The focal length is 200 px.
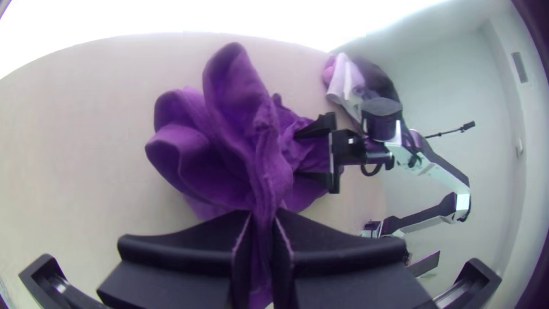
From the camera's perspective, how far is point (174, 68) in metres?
0.30

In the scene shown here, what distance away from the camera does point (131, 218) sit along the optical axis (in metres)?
0.22

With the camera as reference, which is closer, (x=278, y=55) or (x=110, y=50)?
(x=110, y=50)

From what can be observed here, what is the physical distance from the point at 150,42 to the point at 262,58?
26.2 cm

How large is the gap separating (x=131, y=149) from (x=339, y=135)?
354 mm

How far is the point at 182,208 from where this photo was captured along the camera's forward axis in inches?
10.61

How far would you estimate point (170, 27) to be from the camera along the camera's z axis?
0.981 ft

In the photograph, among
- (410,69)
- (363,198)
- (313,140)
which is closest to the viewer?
(313,140)

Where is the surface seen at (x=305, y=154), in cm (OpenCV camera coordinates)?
(9.4, -0.7, 40.7)

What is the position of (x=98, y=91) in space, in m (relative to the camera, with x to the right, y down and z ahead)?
(-0.247, -0.102, 0.211)

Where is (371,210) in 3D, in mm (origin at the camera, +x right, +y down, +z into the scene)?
(417, 198, 641)

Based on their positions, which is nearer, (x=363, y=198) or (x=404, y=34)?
(x=363, y=198)

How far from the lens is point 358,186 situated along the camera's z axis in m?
0.60

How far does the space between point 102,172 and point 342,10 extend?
0.96 metres

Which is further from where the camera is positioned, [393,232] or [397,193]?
[397,193]

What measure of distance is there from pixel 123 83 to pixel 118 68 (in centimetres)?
3.2

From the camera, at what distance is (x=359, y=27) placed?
75.2cm

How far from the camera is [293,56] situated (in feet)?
1.68

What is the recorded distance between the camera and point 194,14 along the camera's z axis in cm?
33.9

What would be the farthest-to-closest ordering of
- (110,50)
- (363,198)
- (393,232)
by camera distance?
(363,198) → (393,232) → (110,50)

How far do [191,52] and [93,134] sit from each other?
0.23 m

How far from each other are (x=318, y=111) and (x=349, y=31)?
652 millimetres

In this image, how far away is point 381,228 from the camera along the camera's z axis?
54.8cm
